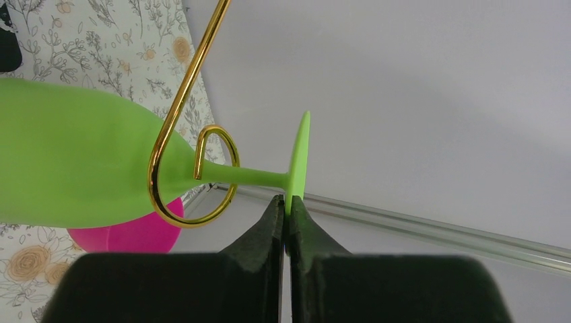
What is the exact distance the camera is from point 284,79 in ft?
1.563

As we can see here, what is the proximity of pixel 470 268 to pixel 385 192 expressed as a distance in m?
0.520

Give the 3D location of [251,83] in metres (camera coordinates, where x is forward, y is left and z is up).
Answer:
(0.507, 0.064, 0.142)

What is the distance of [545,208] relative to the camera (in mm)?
424

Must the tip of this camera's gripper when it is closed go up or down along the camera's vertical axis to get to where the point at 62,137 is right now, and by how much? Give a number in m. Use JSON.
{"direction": "up", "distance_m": 0.031}

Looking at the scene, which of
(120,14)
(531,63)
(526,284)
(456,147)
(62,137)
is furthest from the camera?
(526,284)

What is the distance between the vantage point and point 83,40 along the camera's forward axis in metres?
0.338

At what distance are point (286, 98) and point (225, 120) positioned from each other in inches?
6.05

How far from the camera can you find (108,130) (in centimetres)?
14.0

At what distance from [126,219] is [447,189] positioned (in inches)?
18.44

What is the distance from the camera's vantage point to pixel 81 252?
37.8 cm

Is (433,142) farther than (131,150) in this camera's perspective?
Yes

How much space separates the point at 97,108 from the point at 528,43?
0.419 meters

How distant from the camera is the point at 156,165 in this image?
12.7 centimetres

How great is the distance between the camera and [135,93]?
41.4 centimetres

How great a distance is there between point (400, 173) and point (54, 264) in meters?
0.505

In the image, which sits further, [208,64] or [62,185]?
[208,64]

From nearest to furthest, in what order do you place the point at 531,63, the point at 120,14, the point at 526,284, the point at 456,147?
the point at 531,63
the point at 120,14
the point at 456,147
the point at 526,284

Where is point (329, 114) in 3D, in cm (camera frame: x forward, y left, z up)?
(48.0, -6.8, 8.2)

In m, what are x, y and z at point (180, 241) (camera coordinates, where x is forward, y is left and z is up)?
(0.567, 0.210, -0.151)

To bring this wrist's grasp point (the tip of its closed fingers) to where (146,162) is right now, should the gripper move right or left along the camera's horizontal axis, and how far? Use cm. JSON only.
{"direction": "left", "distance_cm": 7.0}

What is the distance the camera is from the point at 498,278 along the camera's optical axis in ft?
1.532

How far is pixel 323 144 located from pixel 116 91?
32.8cm

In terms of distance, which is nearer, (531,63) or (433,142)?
(531,63)

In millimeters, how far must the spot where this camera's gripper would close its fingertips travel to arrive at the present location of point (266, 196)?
492

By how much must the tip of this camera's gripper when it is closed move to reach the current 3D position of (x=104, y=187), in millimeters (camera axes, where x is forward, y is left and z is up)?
(-10, 87, 7)

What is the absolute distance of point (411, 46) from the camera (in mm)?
372
